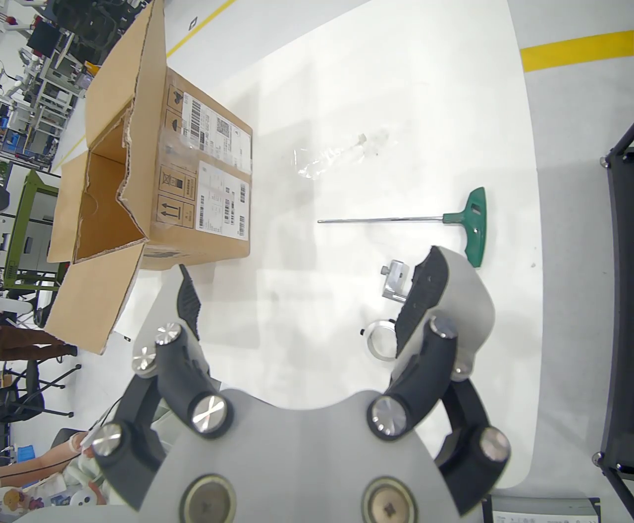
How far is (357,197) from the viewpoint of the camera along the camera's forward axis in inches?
11.81

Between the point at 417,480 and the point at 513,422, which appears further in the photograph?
the point at 513,422

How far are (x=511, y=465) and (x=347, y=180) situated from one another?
1.121 ft

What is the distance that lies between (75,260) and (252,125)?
16.31 inches

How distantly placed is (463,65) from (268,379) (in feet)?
1.542

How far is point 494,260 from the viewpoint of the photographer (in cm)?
21.5

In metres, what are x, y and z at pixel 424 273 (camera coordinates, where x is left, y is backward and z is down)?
(-0.048, -0.097, 0.010)

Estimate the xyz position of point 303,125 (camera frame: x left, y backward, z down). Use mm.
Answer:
(9, -361, -191)

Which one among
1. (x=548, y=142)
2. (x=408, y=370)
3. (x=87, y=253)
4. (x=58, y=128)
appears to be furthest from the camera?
(x=58, y=128)

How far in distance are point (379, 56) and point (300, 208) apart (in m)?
0.230

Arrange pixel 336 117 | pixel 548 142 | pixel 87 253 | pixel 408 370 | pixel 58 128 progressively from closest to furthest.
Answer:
1. pixel 408 370
2. pixel 336 117
3. pixel 87 253
4. pixel 548 142
5. pixel 58 128

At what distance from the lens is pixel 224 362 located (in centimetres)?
39.0

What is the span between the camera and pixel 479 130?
233mm

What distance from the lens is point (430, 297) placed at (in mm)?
86

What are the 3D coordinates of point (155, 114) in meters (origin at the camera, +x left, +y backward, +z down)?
(0.168, -0.249, -0.147)

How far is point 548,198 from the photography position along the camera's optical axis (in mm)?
616

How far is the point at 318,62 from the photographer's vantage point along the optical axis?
358mm

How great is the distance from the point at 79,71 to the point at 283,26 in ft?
12.178

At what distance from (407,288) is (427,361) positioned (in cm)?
20.3

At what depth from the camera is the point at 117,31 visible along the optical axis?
9.032 feet

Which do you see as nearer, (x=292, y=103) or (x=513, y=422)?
(x=513, y=422)

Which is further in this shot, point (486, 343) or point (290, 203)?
point (290, 203)

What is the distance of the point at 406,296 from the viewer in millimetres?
251
